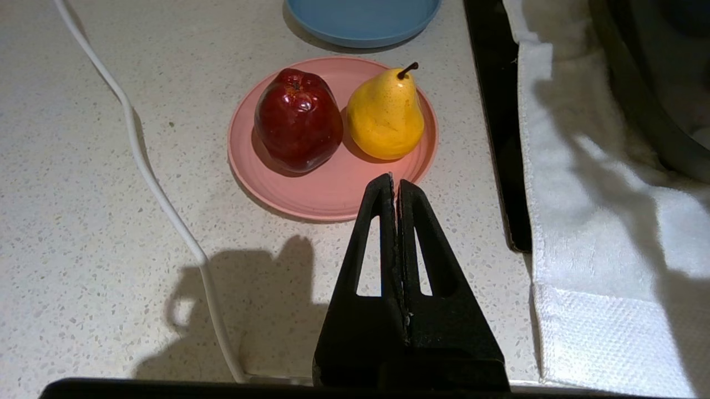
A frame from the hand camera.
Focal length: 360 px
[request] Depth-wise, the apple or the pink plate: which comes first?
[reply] The apple.
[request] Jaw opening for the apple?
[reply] 7.3 cm.
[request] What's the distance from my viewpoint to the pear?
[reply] 28.6 cm.
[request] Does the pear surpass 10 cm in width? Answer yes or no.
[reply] No.
